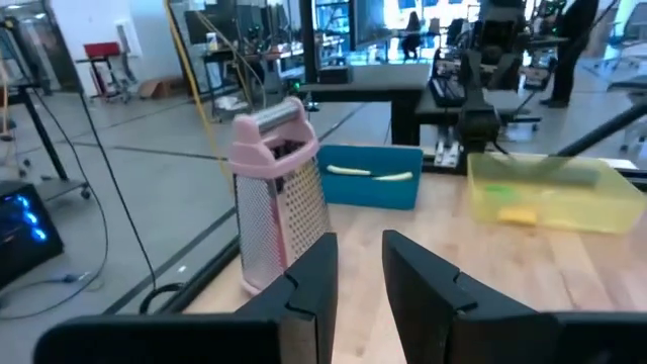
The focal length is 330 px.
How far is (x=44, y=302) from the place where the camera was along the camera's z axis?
1791mm

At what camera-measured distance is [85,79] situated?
212.39 inches

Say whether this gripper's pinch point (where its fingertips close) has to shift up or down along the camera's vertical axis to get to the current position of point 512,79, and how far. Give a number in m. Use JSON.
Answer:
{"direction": "up", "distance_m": 0.187}

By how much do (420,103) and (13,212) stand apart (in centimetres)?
245.9

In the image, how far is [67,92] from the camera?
5340 millimetres

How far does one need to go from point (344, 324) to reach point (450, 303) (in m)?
0.398

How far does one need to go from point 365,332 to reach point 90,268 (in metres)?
2.253

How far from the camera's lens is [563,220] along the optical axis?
55.2 cm

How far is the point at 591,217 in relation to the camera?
0.534m

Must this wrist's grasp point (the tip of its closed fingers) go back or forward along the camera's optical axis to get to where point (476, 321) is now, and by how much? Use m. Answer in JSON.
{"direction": "back", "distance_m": 0.057}

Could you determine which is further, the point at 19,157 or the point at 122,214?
the point at 19,157

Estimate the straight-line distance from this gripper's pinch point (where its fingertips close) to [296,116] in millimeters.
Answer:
351

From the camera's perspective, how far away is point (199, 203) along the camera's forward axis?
8.715 feet

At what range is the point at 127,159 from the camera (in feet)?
12.209

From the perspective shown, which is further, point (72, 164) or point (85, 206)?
point (72, 164)

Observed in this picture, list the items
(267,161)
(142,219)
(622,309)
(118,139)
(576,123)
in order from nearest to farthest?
1. (267,161)
2. (622,309)
3. (142,219)
4. (576,123)
5. (118,139)

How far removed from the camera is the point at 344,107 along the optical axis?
438.5 cm

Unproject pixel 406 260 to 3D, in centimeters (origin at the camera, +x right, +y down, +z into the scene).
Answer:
(2.0, 1.9, 8.1)

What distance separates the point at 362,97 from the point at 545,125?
3.002 metres

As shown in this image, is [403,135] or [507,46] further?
[403,135]

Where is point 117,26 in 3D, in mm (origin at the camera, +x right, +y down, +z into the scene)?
(-3327, -2529, 5167)

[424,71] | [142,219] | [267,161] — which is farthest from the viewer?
[142,219]

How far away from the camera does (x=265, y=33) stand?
4464 mm

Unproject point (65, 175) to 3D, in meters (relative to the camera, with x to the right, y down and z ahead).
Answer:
(-2.510, -0.094, 3.113)

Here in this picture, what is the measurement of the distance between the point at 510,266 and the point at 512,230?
10.3 cm

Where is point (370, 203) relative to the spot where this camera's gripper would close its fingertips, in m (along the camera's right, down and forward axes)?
(0.082, 0.020, 0.575)

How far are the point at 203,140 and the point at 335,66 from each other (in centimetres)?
315.7
